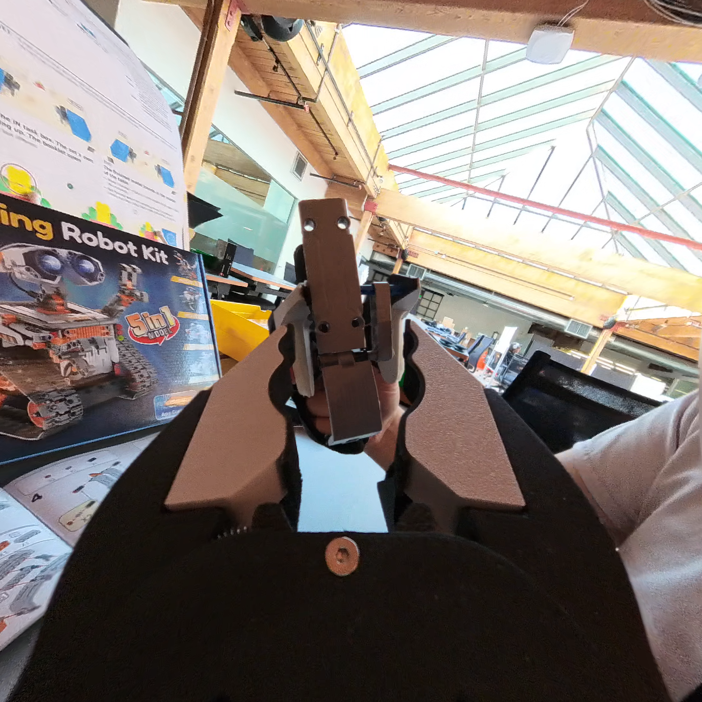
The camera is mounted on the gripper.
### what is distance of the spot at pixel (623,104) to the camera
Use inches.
169.7 in or so.

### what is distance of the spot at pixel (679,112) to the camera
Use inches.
159.1 in or so.

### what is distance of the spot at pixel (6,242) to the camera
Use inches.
9.7 in or so.

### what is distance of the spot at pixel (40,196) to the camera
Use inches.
12.9 in or so.

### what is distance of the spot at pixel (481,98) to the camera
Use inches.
188.5 in or so.

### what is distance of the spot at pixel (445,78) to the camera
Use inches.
180.3 in or so.

